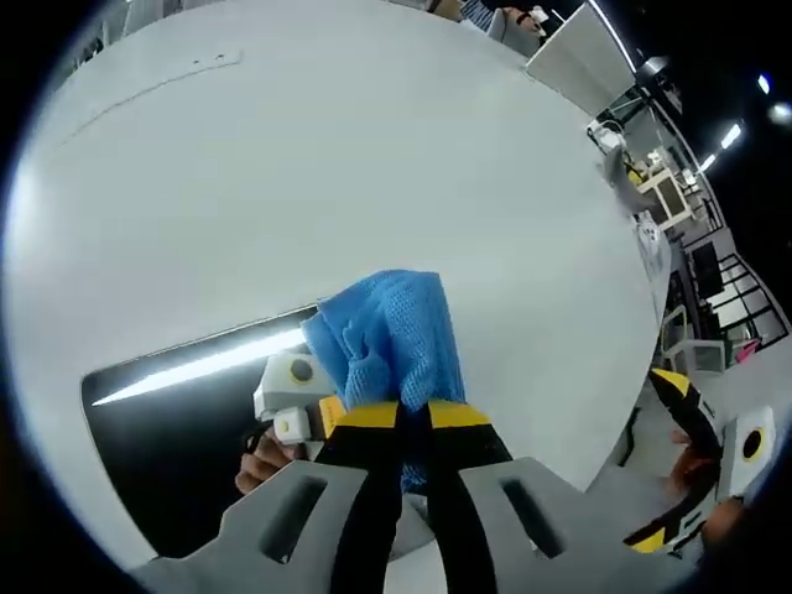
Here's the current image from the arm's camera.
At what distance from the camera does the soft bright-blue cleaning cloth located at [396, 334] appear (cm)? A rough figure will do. ~12 centimeters
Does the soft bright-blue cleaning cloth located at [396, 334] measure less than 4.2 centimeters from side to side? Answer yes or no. no
